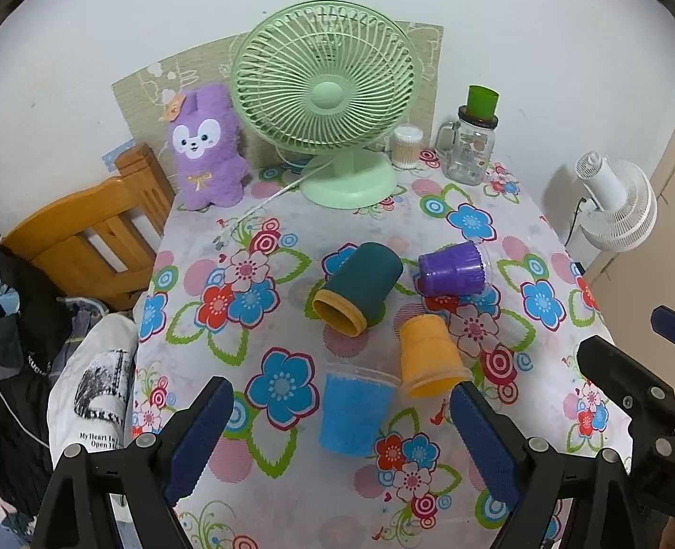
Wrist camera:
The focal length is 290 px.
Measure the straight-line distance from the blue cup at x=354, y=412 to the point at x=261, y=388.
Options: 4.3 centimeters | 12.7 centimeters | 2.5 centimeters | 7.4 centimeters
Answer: 12.7 centimeters
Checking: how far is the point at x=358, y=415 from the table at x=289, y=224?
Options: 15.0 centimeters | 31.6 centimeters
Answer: 31.6 centimeters
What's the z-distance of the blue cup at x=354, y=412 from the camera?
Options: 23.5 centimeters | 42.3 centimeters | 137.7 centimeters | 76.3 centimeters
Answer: 23.5 centimeters
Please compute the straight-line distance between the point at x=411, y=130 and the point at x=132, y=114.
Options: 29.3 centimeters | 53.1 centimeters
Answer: 53.1 centimeters
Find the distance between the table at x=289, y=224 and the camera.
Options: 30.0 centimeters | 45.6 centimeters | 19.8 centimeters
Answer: 45.6 centimeters
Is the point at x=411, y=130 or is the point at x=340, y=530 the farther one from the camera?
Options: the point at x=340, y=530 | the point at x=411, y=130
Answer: the point at x=411, y=130
